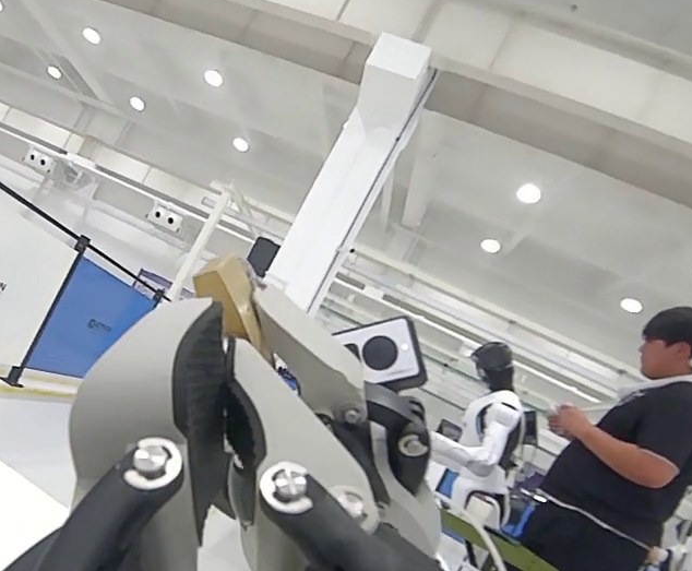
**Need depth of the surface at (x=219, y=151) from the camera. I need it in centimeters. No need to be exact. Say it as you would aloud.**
six hundred seventeen centimetres

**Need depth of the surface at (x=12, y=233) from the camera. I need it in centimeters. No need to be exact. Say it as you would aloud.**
two hundred seventy-six centimetres

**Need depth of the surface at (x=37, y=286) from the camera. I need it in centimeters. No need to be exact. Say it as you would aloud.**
three hundred fourteen centimetres

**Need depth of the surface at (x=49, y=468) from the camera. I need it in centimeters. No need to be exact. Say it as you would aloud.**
two hundred nineteen centimetres

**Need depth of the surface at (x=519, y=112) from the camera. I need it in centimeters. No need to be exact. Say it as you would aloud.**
four hundred fifty-three centimetres

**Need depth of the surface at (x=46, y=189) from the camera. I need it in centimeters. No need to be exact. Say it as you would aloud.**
five hundred ninety-six centimetres

